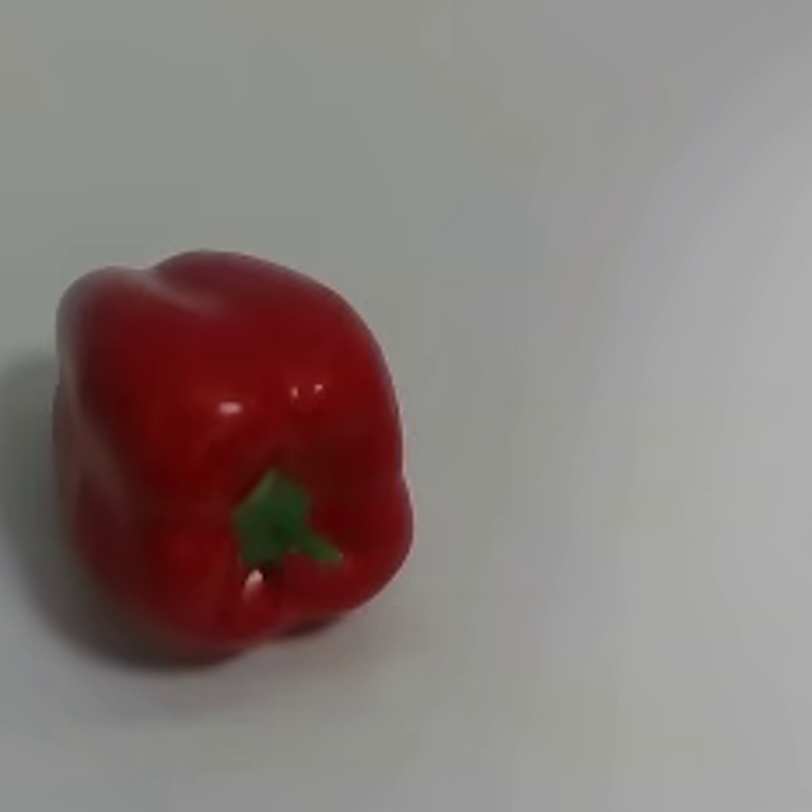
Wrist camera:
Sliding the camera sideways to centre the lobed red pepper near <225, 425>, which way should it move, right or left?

Left

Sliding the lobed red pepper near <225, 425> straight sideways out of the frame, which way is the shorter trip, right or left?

Left

